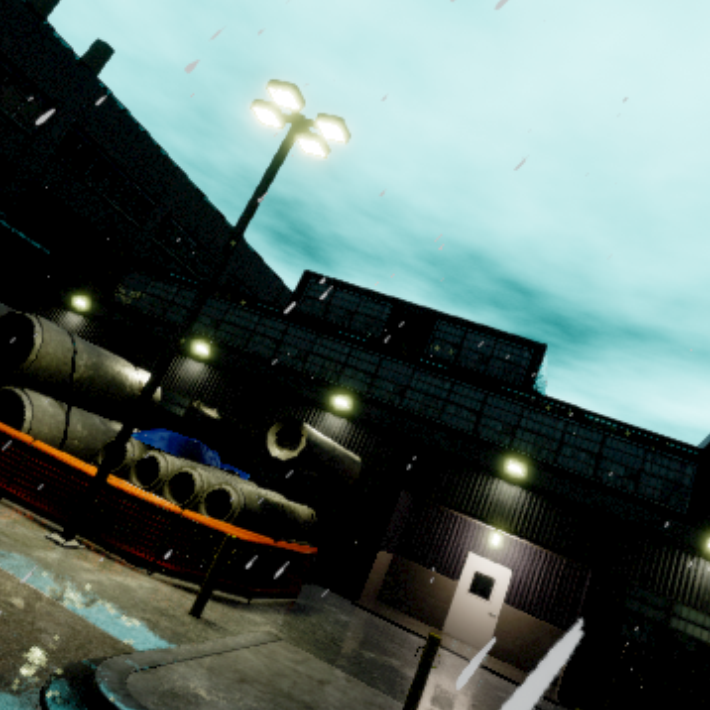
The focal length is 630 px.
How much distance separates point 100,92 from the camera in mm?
30336

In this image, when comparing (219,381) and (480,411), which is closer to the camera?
(480,411)

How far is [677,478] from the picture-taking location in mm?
18449

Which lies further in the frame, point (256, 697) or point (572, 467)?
point (572, 467)

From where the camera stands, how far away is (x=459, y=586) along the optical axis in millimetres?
21198

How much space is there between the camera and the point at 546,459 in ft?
64.7

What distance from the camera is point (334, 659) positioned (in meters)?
12.6

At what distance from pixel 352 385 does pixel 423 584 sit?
681cm

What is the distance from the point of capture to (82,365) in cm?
1872

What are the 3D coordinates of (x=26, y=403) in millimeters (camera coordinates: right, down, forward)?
(-7885, 1049, 16748)

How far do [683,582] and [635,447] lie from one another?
3789 mm

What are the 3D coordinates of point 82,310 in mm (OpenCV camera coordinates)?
(-10675, -1959, 26582)

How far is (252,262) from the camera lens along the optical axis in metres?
46.2

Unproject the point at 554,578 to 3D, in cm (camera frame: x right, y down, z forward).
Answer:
(638, 690, 2038)

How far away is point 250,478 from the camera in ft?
72.9

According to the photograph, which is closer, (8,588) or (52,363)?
(8,588)

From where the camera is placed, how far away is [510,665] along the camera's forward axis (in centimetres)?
2004

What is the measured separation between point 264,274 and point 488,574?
105 ft

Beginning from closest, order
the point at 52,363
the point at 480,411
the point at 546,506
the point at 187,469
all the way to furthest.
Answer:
the point at 187,469
the point at 52,363
the point at 546,506
the point at 480,411

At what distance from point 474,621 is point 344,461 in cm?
679

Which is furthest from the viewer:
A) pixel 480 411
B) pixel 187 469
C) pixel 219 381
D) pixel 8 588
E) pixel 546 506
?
pixel 219 381

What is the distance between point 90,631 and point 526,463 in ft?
44.5

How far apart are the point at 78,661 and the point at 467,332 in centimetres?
1900
